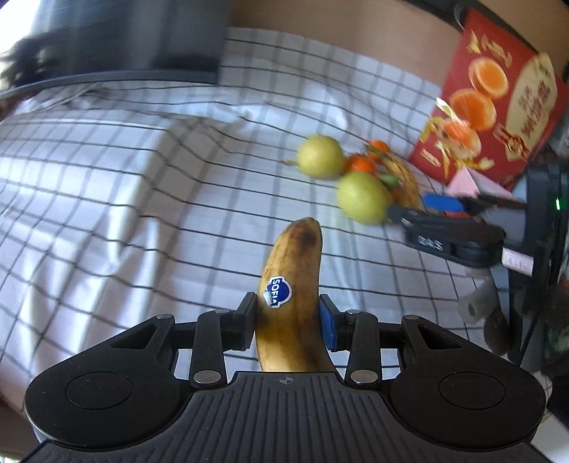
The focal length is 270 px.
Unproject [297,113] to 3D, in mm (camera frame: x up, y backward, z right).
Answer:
(196, -399, 21)

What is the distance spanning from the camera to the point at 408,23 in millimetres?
323

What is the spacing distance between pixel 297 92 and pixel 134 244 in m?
0.344

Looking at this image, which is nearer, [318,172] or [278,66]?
[318,172]

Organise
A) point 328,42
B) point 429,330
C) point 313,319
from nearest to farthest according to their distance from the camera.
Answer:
point 429,330 → point 313,319 → point 328,42

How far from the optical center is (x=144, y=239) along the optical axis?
228 millimetres

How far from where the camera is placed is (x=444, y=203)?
9.82 inches

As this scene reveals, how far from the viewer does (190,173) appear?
0.995ft

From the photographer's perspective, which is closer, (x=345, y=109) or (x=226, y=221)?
(x=226, y=221)

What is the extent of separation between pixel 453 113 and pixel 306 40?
0.951 ft

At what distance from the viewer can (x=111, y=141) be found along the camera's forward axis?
266 mm

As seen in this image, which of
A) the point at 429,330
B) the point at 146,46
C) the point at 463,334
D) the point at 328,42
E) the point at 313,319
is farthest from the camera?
the point at 328,42

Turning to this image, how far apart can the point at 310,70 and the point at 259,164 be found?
22.6 centimetres

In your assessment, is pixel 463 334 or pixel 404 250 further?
pixel 404 250

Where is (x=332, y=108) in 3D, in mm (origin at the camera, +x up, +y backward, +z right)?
(210, -404, 79)

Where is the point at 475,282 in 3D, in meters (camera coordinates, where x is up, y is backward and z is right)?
(-0.066, -0.295, 0.263)

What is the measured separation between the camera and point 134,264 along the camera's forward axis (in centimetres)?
20.9

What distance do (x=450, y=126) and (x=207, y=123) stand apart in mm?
414

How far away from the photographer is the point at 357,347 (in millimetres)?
75

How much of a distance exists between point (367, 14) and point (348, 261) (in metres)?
0.420

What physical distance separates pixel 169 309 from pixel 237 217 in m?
0.125

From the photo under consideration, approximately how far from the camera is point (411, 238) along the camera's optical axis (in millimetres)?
199

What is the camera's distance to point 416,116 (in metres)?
0.452
